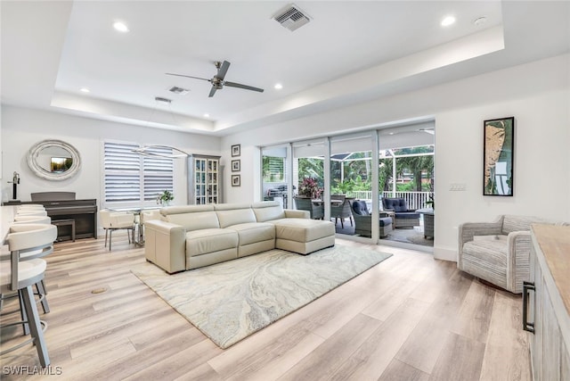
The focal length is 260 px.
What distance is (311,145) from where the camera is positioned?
6.24 meters

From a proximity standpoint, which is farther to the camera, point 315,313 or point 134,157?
point 134,157

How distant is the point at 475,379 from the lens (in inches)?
62.0

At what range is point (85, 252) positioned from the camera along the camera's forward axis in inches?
176

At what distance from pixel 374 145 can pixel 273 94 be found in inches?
90.9

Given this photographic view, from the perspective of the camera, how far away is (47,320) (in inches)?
87.7

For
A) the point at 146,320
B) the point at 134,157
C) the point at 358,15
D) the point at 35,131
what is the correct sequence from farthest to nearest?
the point at 134,157
the point at 35,131
the point at 358,15
the point at 146,320

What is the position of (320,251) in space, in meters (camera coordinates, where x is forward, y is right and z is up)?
(4.40, 0.61, -1.04)

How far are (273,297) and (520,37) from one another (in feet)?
12.5

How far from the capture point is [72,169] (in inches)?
224

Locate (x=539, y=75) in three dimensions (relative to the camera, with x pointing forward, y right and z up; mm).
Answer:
(3252, 3234, 1461)

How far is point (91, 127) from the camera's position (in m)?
5.97

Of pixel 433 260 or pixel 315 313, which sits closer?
pixel 315 313

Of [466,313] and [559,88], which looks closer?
[466,313]

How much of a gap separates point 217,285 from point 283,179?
4.28 m

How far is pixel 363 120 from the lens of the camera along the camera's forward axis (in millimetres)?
4934

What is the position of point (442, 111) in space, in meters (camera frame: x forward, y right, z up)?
(4.03, 2.48, 1.23)

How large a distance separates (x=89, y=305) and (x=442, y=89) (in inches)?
211

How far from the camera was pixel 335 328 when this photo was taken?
6.93 feet

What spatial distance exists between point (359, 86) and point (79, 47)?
13.4ft

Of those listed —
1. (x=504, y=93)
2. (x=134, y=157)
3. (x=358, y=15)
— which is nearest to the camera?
(x=358, y=15)

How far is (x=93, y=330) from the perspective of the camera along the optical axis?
6.85ft

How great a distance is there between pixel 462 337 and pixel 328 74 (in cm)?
395
